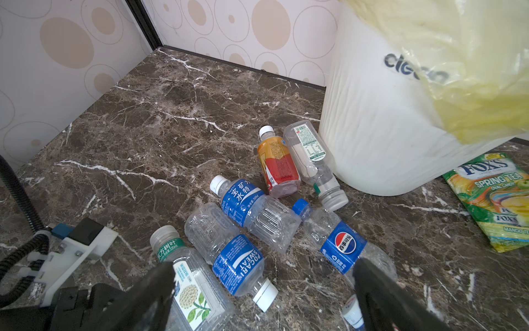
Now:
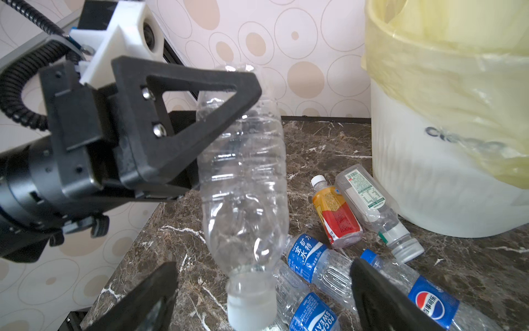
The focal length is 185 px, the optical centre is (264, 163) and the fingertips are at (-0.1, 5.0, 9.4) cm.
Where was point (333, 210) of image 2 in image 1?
[277, 158]
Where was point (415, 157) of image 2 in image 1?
[365, 97]
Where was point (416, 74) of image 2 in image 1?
out of view
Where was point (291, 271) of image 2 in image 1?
[223, 214]
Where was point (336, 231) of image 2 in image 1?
[276, 177]
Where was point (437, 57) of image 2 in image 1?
out of view
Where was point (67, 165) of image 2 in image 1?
out of view
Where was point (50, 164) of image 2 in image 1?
out of view
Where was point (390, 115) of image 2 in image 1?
[353, 46]
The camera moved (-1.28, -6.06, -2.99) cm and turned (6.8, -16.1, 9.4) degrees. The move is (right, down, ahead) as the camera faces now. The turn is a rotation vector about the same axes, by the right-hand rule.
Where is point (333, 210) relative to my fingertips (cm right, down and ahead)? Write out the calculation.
Same point in image 1: (277, 158)
Lens distortion: small, but non-square pixels can throw off triangulation
Estimated depth: about 33.1 cm
Right of the camera: about 12.4 cm
Down from the camera: about 7.8 cm
Offset = (right, down, depth) - fingertips = (12.4, 7.8, 33.1) - (-0.1, 5.0, 9.4) = (12.5, 2.8, 23.7) cm
If I closed now, would that point be between the fingertips? no
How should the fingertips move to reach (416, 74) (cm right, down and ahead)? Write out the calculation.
Same point in image 1: out of view, so can't triangulate
Estimated depth: about 14.5 cm
Right of the camera: about 12.0 cm
Down from the camera: about -6.6 cm
Offset = (right, down, depth) - fingertips = (12.0, -6.6, 14.5) - (-0.1, 5.0, 9.4) = (12.1, -11.6, 5.1) cm
If I closed now, would that point be between the fingertips? no
